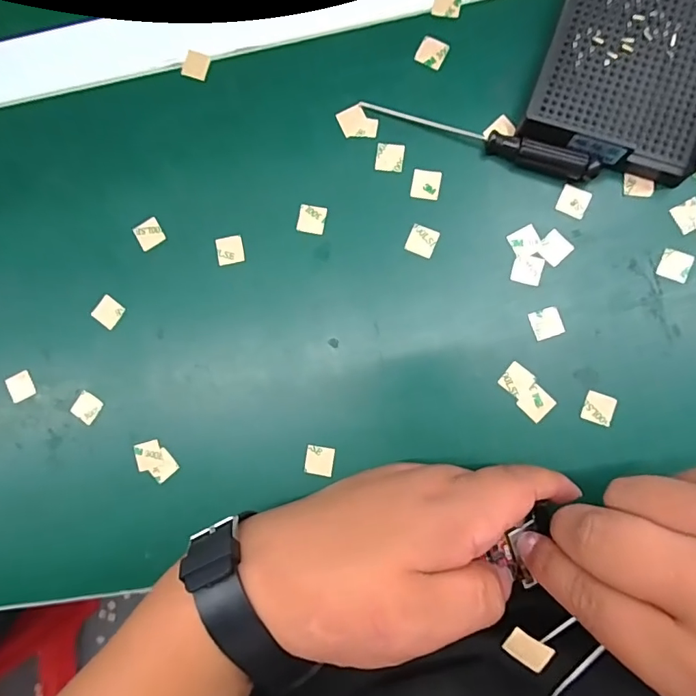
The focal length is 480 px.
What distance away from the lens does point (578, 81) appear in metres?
0.252

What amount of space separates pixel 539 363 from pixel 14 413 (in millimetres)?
303

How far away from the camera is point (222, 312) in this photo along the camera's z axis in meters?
0.277

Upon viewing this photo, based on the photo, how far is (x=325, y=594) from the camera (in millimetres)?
177

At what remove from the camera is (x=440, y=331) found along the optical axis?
0.870 ft

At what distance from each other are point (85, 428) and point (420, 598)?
214 mm

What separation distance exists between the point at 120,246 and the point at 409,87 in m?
0.191

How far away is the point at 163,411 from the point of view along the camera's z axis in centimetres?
27.6

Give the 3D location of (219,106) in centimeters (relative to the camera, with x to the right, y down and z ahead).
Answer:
(-7.6, -14.3, 28.5)

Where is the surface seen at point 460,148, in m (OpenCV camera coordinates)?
(0.063, -0.111, 0.267)

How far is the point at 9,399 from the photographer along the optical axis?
0.284 m

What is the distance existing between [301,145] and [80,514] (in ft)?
0.818

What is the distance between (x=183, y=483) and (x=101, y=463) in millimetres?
50

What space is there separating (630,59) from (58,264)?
336mm

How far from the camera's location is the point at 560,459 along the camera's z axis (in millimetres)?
254

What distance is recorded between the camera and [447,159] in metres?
0.268

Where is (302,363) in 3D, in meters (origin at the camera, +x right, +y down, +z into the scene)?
(-0.026, 0.009, 0.270)

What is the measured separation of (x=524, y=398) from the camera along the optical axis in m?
0.258
